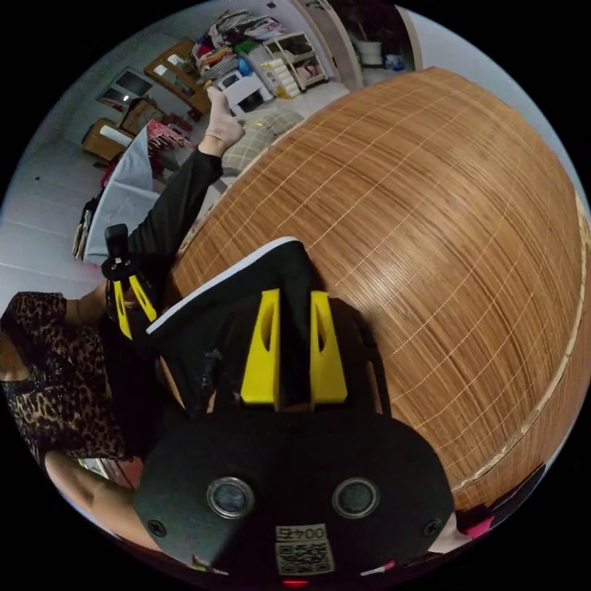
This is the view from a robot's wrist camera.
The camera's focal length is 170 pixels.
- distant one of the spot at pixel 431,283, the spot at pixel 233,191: The spot at pixel 233,191.
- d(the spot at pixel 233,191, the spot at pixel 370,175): 30.6 cm.
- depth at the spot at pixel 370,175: 23.6 cm.
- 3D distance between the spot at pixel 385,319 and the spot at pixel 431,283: 8.5 cm.
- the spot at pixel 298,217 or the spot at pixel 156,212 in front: The spot at pixel 298,217.
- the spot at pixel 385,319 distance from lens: 22.1 cm.
